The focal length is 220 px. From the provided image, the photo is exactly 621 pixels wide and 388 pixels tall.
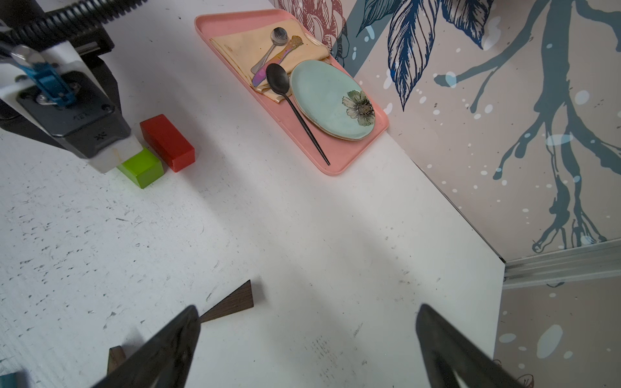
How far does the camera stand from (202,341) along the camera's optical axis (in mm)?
219

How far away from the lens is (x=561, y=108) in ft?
1.174

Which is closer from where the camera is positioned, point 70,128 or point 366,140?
point 70,128

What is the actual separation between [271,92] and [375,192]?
263 millimetres

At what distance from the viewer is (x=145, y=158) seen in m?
0.242

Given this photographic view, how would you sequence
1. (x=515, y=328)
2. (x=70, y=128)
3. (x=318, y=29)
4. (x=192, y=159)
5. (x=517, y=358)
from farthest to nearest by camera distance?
(x=318, y=29) → (x=515, y=328) → (x=517, y=358) → (x=192, y=159) → (x=70, y=128)

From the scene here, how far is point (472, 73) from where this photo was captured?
0.408 meters

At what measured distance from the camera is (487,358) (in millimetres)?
67

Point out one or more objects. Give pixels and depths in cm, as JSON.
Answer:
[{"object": "brown wedge", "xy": [234, 301], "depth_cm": 22.0}]

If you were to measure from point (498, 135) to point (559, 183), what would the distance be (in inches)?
5.07

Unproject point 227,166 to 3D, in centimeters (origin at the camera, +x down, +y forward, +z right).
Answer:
(-3.3, 31.2, -11.6)

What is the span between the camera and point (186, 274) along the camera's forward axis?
0.238 metres

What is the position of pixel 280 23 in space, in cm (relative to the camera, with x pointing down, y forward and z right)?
(-36.7, 50.8, -6.6)

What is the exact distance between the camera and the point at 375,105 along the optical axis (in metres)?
0.528

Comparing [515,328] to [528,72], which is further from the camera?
[515,328]

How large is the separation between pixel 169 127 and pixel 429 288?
1.474ft

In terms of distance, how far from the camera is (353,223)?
0.362m

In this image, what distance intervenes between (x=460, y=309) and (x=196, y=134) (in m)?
0.505
